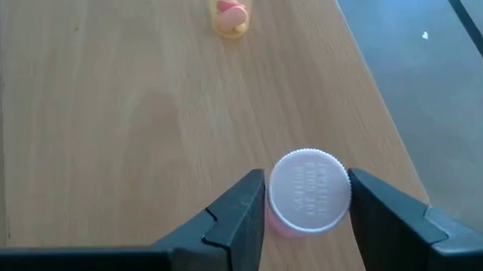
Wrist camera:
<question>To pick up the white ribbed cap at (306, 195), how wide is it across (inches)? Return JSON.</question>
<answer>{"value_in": 1.0}</answer>
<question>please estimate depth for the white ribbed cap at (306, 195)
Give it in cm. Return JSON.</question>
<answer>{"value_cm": 9.4}</answer>
